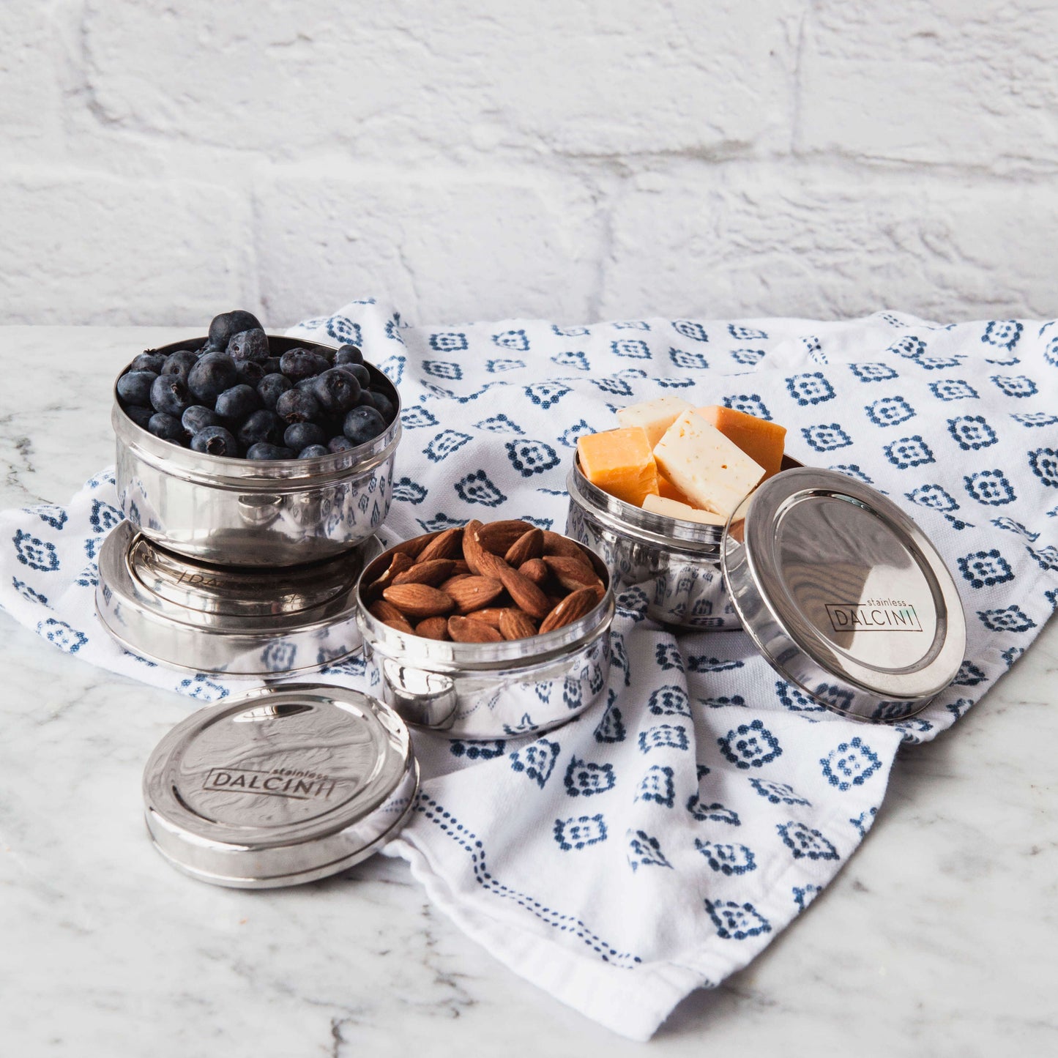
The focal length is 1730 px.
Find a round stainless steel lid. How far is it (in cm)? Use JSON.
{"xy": [228, 608], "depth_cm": 57.3}
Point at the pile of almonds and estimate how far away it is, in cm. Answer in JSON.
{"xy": [485, 583], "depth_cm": 54.3}
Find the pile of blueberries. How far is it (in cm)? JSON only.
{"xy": [255, 397], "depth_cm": 56.0}
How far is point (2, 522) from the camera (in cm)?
62.2
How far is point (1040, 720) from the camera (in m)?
0.579
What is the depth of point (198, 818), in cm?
48.6
